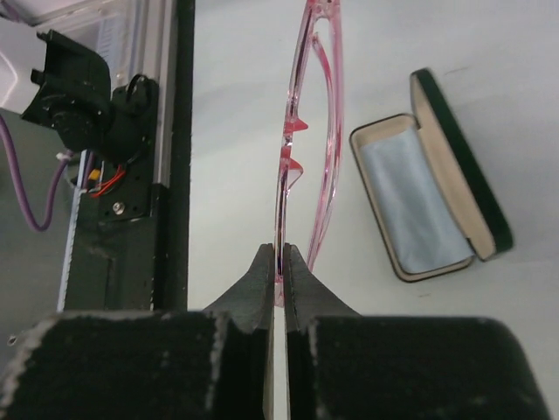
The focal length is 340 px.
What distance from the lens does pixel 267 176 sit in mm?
385

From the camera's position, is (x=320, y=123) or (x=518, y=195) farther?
(x=320, y=123)

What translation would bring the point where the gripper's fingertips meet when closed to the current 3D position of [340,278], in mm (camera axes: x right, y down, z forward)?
(55, 46, 178)

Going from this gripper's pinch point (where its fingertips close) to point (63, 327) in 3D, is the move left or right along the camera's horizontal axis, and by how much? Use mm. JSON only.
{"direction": "left", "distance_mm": 21}

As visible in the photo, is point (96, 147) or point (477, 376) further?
point (96, 147)

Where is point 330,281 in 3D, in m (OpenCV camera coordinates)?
(0.045, 0.066, 0.330)

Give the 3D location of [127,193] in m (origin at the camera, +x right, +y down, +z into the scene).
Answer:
(-0.193, -0.023, 0.419)

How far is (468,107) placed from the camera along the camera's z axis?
13.59 inches

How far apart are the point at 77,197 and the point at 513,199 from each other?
503 mm

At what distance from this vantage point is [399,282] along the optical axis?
12.27 inches

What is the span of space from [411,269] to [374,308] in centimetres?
4.9

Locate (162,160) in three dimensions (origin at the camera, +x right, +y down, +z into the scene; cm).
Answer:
(-15.3, -6.6, 43.2)

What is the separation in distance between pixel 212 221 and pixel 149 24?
35.5 cm

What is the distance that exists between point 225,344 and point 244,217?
0.343m

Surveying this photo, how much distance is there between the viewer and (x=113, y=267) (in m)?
0.397

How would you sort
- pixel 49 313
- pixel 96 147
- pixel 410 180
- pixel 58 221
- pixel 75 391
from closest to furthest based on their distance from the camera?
pixel 75 391, pixel 410 180, pixel 96 147, pixel 49 313, pixel 58 221

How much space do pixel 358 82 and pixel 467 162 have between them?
0.610 feet

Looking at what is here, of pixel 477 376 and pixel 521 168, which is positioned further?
pixel 521 168

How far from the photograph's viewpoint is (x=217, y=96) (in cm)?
44.2

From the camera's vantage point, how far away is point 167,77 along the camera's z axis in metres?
0.472

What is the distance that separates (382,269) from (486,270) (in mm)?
88

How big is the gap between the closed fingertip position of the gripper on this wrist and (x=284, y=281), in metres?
0.047

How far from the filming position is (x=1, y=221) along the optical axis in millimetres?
475

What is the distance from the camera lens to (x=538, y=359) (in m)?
0.266

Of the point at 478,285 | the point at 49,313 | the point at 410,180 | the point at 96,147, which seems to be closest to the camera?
the point at 478,285

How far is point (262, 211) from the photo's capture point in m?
0.373

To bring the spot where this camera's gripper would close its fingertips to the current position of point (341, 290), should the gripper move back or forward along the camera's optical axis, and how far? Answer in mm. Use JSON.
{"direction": "forward", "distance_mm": 175}
